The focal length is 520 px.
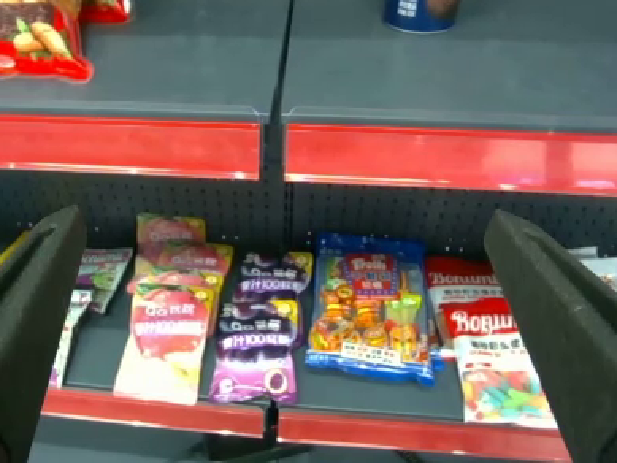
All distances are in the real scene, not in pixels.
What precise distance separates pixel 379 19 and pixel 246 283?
15.91 inches

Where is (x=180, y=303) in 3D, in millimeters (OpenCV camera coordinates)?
(-174, 99, 701)

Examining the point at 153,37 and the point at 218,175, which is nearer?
the point at 218,175

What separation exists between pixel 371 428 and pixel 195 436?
461 mm

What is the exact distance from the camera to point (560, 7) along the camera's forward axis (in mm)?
543

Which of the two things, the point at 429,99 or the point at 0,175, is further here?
the point at 0,175

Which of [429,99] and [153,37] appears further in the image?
[153,37]

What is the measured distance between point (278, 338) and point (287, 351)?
0.077 feet

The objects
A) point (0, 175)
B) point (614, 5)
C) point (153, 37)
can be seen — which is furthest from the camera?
point (0, 175)

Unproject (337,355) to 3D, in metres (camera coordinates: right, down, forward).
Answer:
(0.036, 0.158, 0.665)

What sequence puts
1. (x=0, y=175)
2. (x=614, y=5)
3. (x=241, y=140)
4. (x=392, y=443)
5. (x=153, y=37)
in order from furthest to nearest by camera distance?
(x=0, y=175)
(x=392, y=443)
(x=614, y=5)
(x=153, y=37)
(x=241, y=140)

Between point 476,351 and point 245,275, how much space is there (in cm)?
32.9

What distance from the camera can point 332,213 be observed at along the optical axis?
817 millimetres

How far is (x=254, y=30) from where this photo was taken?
0.489m

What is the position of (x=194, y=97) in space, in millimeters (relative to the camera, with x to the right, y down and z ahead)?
(-83, -98, 383)

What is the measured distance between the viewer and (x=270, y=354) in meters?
0.676

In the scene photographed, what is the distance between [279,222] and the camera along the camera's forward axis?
2.714 feet

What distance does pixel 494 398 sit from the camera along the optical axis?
2.171 feet

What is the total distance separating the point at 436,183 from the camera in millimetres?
372

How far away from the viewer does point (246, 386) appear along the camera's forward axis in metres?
0.641

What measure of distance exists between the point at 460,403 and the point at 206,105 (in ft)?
1.611

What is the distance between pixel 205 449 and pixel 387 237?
500 mm

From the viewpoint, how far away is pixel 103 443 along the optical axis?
0.941 m
